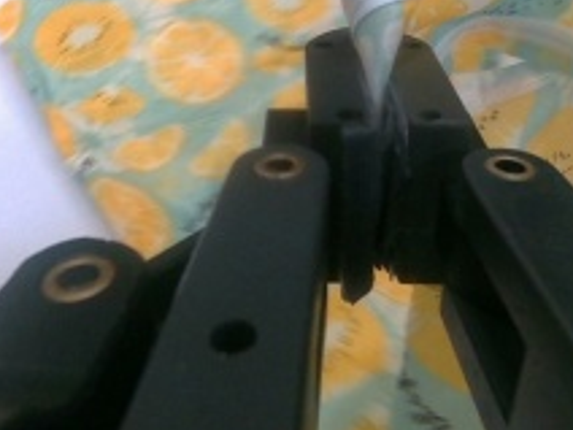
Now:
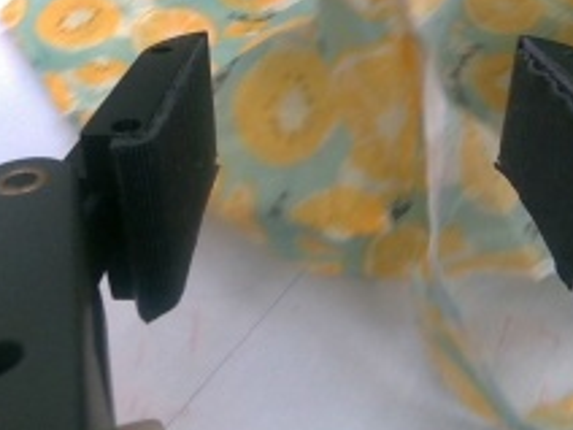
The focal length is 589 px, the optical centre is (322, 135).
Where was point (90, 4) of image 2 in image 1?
[99, 15]
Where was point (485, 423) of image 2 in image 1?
out of view
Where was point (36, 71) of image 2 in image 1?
[33, 98]
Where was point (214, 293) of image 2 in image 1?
hidden
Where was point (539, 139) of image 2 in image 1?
on the gripper
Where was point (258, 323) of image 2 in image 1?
hidden
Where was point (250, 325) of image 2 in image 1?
hidden
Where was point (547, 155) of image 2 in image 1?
on the gripper
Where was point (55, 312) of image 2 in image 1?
on the gripper
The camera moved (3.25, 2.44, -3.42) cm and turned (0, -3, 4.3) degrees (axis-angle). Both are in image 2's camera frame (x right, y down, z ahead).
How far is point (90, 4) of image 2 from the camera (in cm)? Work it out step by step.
Same point in image 1: (99, 15)
Lens distortion: small
With the camera's turn undone = (99, 15) rotated by (0, 3, -4.3) degrees = (125, 33)
Disparity in x = 125 - 90 = 35 px
Pixels from centre = 125 - 322 = -197 px
Depth = (focal length * move right - pixels from centre * move ahead) / disparity = (589 * 3.25 - (-197) * (-3.42)) / 35 = (1914.25 - 673.74) / 35 = 1240.51 / 35 = 35.4 cm
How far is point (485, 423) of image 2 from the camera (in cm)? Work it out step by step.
Same point in image 1: out of view, so can't triangulate
Depth: about 23.8 cm
